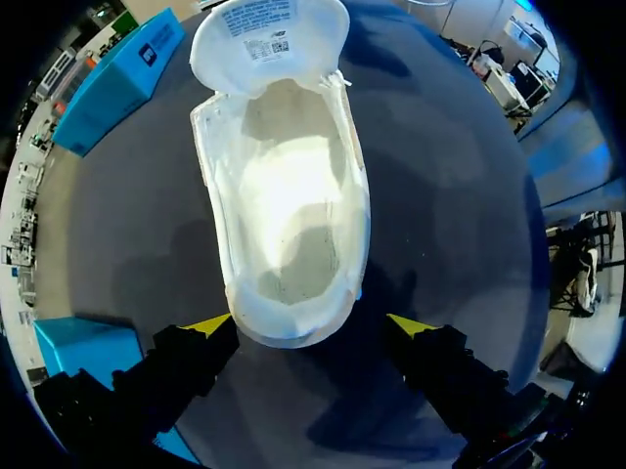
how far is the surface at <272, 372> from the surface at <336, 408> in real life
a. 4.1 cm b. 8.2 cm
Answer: b.
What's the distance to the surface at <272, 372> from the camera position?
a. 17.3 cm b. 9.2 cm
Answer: a.
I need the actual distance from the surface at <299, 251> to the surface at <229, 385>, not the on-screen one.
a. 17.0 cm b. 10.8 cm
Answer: a.
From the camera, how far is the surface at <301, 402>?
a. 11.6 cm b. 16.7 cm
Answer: b.
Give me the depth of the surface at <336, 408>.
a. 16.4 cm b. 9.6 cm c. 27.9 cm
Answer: a.
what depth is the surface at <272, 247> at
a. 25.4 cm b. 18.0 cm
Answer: b.
